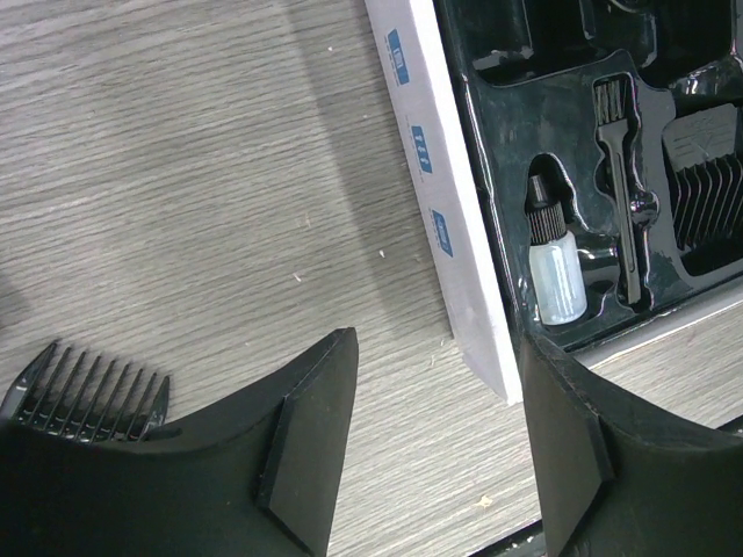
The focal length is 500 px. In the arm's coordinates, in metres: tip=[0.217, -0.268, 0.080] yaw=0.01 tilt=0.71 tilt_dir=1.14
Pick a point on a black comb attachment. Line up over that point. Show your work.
Black comb attachment: pixel (88, 399)
Spot straight below the gripper: (382, 288)
Offset right in the picture ≈ -0.109 m
Offset up in the picture ≈ -0.031 m
Picture right, in the arm's axes = (cos(yaw), sin(yaw)) = (cos(0.01), sin(0.01)) = (1.000, 0.010)
Picture up, in the arm's axes = (-sin(yaw), cos(yaw)) = (-0.010, 1.000)
Move = offset right × picture right + offset up × picture up = -0.109 × (1.000, 0.010) + (-0.031) × (-0.010, 1.000) = (-0.109, -0.032) m
New position = tip + move = (0.217, -0.268) + (-0.109, -0.032) = (0.108, -0.300) m
Distance to move = √((-0.109)² + (-0.032)²) = 0.114 m
Lined up before the move (within 0.02 m)? 0.114 ≥ 0.02, so no
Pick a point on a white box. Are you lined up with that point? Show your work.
White box: pixel (484, 354)
Spot straight below the gripper: (382, 288)
Offset right in the picture ≈ 0.027 m
Offset up in the picture ≈ -0.016 m
Picture right, in the arm's axes = (cos(yaw), sin(yaw)) = (cos(0.01), sin(0.01)) = (1.000, 0.010)
Picture up, in the arm's axes = (-sin(yaw), cos(yaw)) = (-0.010, 1.000)
Move = offset right × picture right + offset up × picture up = 0.027 × (1.000, 0.010) + (-0.016) × (-0.010, 1.000) = (0.027, -0.016) m
New position = tip + move = (0.217, -0.268) + (0.027, -0.016) = (0.244, -0.284) m
Distance to move = √(0.027² + (-0.016)²) = 0.031 m
Lined up (within 0.02 m)? 0.031 ≥ 0.02, so no
